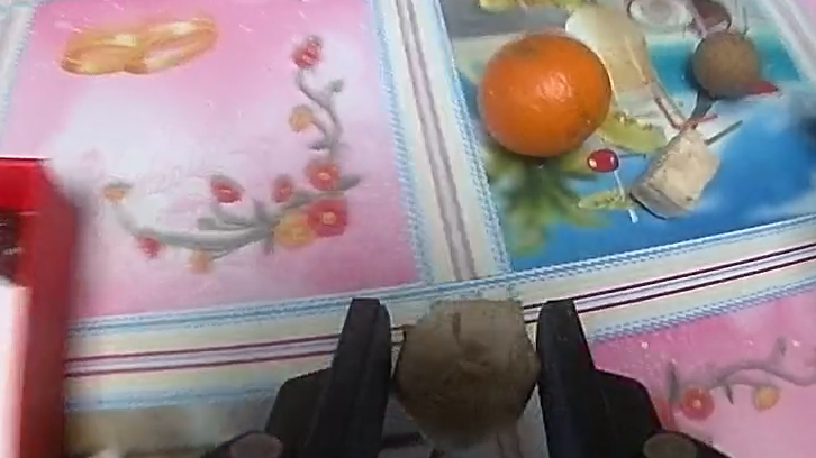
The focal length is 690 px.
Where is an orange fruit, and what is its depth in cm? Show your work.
Position in the image: (547, 93)
Edges: (504, 147), (581, 43)
Apparent size = sqrt((581 - 504)^2 + (147 - 43)^2) = 129 px
Real size: about 3.4 cm
Distance = focal length * real size / apparent size = 690 * 3.4 / 129 = 18.2 cm
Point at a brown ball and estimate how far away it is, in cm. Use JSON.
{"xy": [728, 67], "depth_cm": 20.3}
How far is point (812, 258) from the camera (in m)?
0.181
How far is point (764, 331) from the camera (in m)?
0.166
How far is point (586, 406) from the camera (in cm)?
8.6
